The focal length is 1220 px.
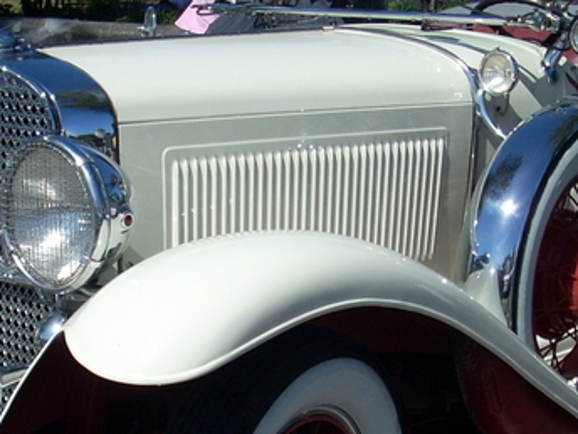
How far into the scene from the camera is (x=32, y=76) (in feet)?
8.88

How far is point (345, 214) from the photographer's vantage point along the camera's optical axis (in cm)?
322

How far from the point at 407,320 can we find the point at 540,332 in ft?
2.30

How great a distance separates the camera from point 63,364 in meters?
2.65

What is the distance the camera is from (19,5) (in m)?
15.7

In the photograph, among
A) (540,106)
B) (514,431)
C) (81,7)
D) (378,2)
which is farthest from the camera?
(81,7)

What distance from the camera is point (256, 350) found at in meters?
2.42

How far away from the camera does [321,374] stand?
248cm

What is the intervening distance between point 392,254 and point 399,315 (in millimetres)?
214

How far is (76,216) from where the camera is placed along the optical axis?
8.39ft

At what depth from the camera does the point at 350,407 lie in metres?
2.59

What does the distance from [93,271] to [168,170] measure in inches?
15.5

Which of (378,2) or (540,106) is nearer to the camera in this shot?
(540,106)

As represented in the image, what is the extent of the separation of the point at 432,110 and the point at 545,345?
0.75 metres

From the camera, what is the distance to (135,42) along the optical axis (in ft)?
11.0

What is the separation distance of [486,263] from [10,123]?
4.06 feet

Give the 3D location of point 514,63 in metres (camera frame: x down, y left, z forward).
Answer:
(-0.42, -0.62, 3.38)

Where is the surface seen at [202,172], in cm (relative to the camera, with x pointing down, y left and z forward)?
(-10, 20, 290)

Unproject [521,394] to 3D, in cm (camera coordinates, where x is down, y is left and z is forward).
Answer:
(44, -58, 301)

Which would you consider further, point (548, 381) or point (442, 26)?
point (442, 26)

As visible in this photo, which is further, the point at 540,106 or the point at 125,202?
the point at 540,106

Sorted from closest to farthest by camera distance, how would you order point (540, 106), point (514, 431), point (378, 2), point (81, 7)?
point (514, 431), point (540, 106), point (378, 2), point (81, 7)

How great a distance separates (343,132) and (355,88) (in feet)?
0.44
